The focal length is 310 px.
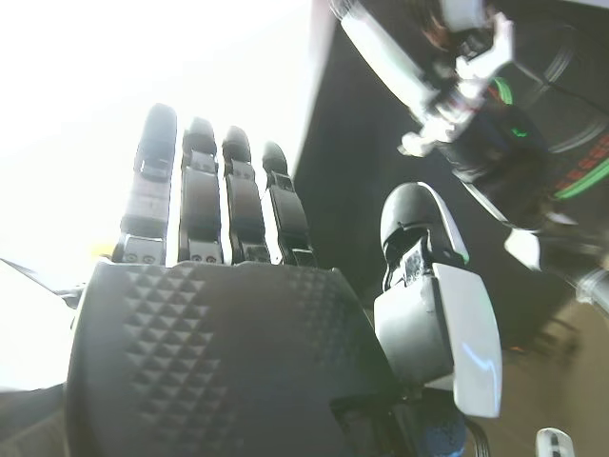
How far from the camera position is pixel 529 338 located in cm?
109.6
